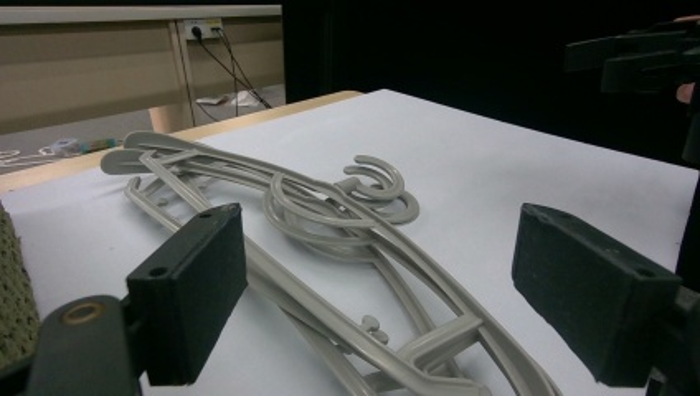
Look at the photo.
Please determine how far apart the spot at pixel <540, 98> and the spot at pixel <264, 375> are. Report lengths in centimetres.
Roughly 99.2cm.
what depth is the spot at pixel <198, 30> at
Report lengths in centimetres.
About 155.8cm.
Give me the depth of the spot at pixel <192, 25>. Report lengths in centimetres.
That's 153.3cm.
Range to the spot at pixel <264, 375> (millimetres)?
The depth is 198mm.
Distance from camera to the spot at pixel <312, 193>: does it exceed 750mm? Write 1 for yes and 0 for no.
0
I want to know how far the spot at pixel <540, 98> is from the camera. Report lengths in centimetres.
Its depth is about 93.8cm.
